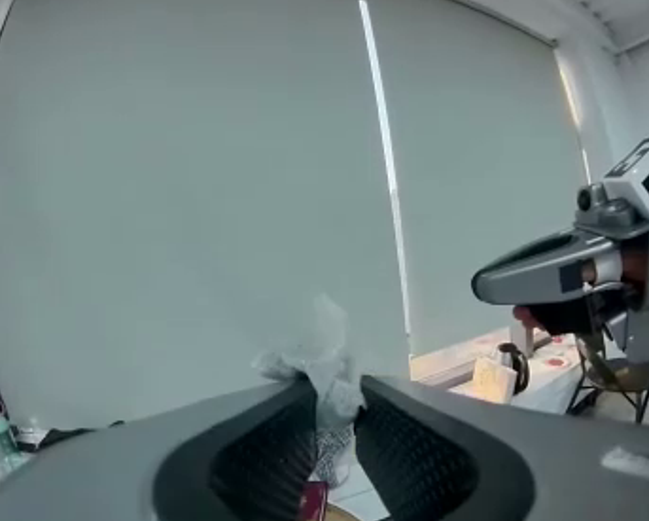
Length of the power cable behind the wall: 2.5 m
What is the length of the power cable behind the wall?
2.5 m
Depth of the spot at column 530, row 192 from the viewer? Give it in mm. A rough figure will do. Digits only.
1373
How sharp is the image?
Somewhat soft and grainy
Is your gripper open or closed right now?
It is partly closed, with the fingertips close together around some crinkled plastic.
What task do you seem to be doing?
Handling a clear plastic bag
